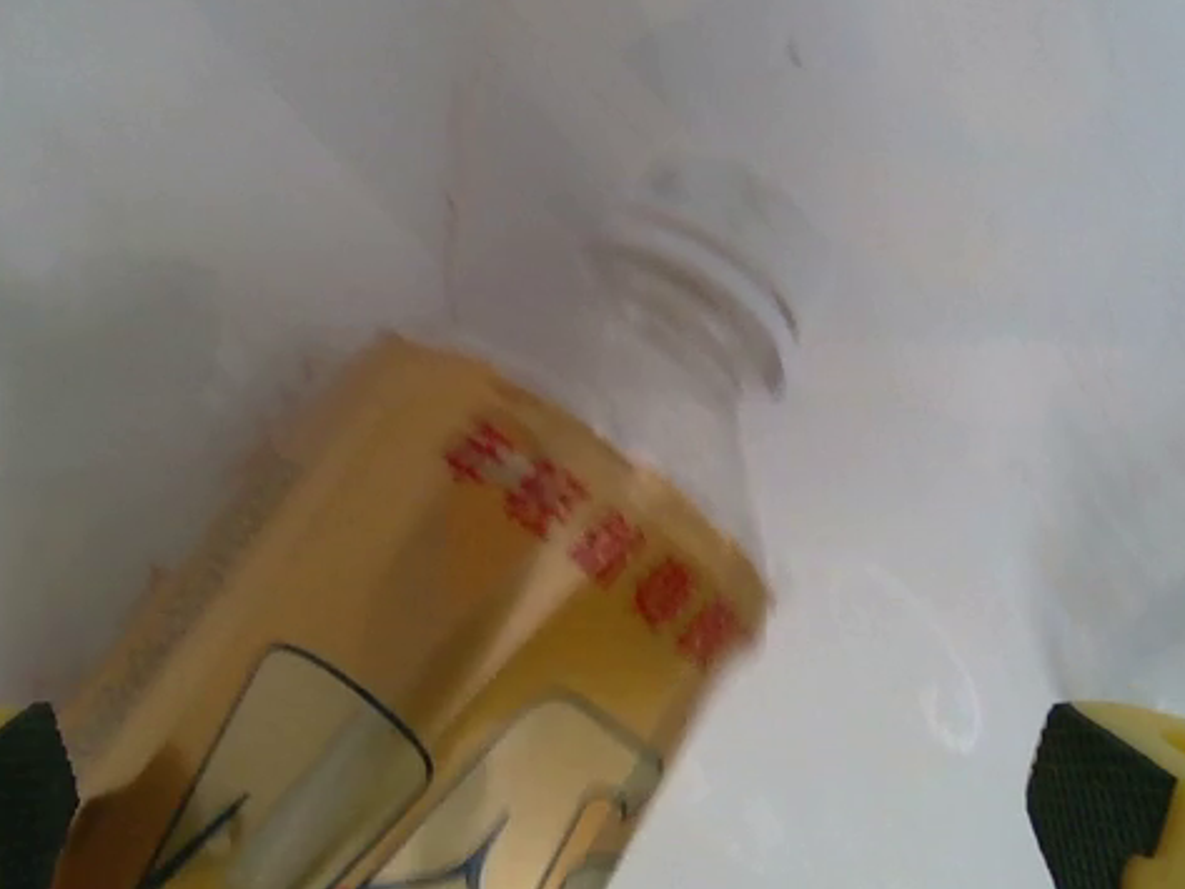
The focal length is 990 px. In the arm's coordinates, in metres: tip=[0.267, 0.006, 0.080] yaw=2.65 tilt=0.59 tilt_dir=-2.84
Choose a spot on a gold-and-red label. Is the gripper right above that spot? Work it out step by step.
Gold-and-red label: pixel (454, 689)
Spot straight below the gripper: (365, 600)
Error right in the image ≈ -0.006 m, after correcting for the viewing angle (in raw pixels, the point is right of the landing spot)
Error up in the image ≈ 0.005 m, after correcting for the viewing angle (in raw pixels, the point is below the landing spot)
Image right, in the arm's axes = (cos(yaw), sin(yaw)) = (cos(2.65), sin(2.65)) = (-0.882, 0.472)
Image up, in the arm's axes = (-sin(yaw), cos(yaw)) = (-0.472, -0.882)
Move = error right · image right + error up · image up = -0.006 · (-0.882, 0.472) + 0.005 · (-0.472, -0.882) = (0.003, -0.007) m
New position = tip + move = (0.267, 0.006) + (0.003, -0.007) = (0.270, -0.001) m
Distance to move = √(0.003² + (-0.007)²) = 0.008 m
Lined up (within 0.02 m)? 0.008 < 0.02, so yes
